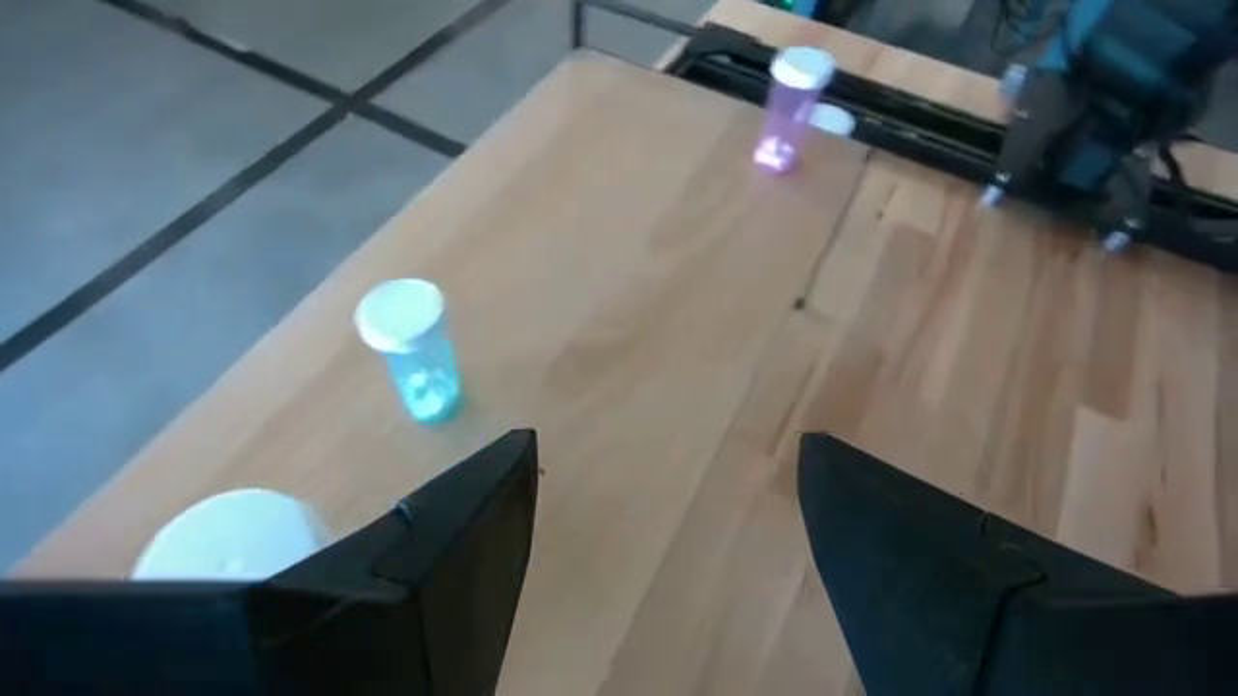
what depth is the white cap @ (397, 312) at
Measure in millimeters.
Close to 207 mm.
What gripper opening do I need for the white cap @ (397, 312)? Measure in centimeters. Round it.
Close to 3 cm.
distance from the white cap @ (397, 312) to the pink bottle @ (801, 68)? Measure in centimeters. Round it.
My estimate is 23 cm.
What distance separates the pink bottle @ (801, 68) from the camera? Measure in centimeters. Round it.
Its depth is about 31 cm.
